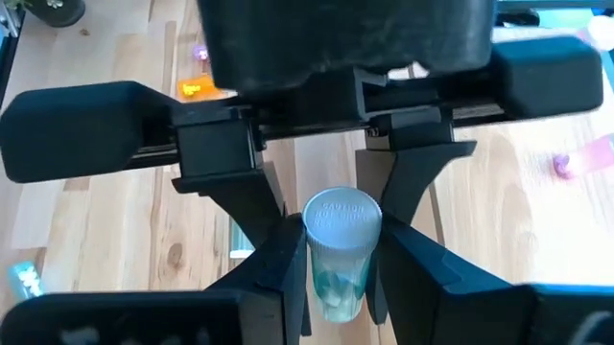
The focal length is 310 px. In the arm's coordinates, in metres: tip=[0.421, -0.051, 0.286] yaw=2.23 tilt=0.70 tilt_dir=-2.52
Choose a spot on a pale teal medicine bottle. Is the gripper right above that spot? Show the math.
Pale teal medicine bottle: at (338, 273)
Where the gripper would land: (343, 225)
Error right in the picture ≈ -0.002 m
Error up in the picture ≈ -0.016 m
Picture right, in the arm's axes = (cos(yaw), sin(yaw)) = (cos(2.23), sin(2.23)) = (-0.612, 0.790)
Picture up, in the arm's axes = (-sin(yaw), cos(yaw)) = (-0.790, -0.612)
Move = error right × picture right + error up × picture up = -0.002 × (-0.612, 0.790) + (-0.016) × (-0.790, -0.612) = (0.014, 0.008) m
New position = tip + move = (0.421, -0.051) + (0.014, 0.008) = (0.435, -0.043) m
Length of the move = √(0.014² + 0.008²) = 0.016 m
Lined up (within 0.02 m)? 0.016 < 0.02, so yes
